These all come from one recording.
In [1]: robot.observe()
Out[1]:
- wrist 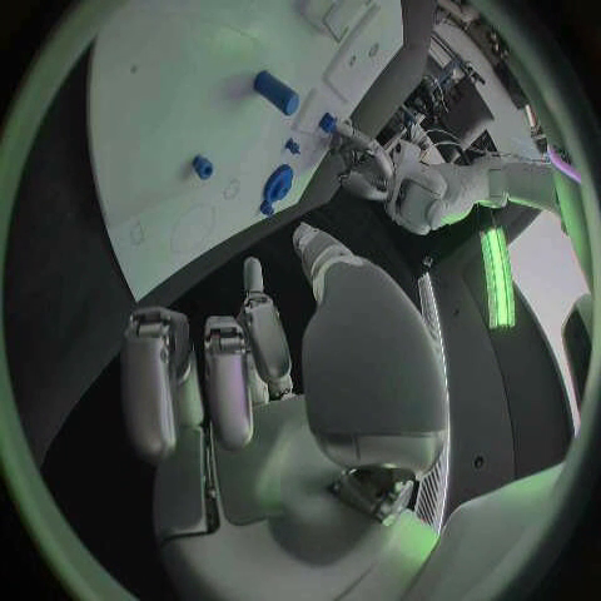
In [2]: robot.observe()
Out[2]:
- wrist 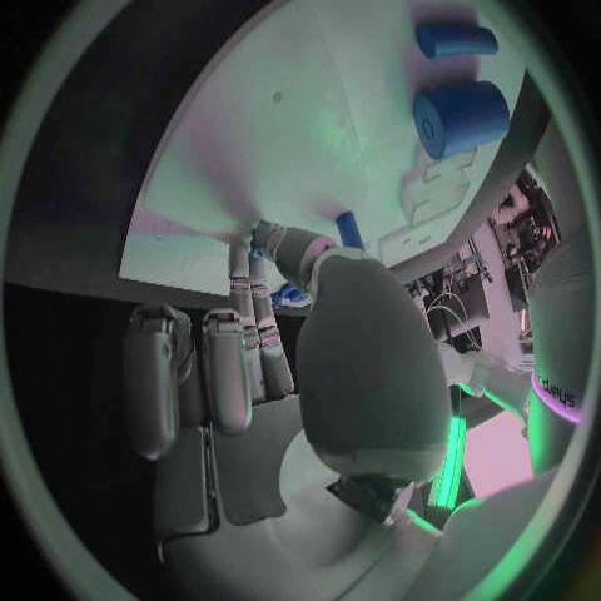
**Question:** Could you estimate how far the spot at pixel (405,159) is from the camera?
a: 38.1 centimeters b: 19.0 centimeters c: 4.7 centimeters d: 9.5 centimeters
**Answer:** d

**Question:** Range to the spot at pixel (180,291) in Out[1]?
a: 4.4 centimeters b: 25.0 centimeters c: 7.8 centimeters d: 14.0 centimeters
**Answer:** b

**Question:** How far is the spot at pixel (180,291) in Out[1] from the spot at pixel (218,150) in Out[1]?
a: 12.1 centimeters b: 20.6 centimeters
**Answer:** b

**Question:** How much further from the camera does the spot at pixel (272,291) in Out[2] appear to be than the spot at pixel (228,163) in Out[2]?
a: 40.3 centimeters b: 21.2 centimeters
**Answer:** b

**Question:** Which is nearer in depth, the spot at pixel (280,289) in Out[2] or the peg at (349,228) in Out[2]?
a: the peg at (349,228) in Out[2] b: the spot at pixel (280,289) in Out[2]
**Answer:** a

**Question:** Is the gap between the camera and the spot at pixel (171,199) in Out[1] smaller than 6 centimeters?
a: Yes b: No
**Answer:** b

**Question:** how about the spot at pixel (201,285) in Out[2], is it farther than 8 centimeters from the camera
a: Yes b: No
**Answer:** a

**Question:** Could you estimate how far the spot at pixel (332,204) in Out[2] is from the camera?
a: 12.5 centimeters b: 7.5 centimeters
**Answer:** a

